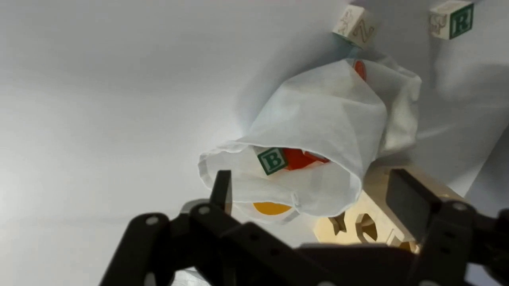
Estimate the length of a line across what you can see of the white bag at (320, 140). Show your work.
True size ≈ 23.0 cm
Endpoints: (250, 202), (402, 69)
Apparent size = sqrt((402 - 250)^2 + (202 - 69)^2) = 202 px
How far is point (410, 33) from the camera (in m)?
0.348
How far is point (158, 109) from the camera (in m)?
0.308
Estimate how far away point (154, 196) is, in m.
0.365
